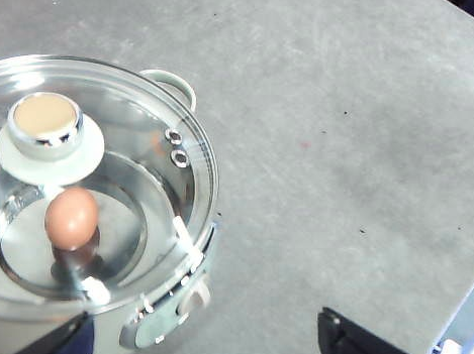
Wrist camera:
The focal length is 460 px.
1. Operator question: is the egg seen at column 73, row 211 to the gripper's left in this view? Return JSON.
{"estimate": true}
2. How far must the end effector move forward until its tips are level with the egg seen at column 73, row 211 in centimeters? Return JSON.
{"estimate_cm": 23.9}
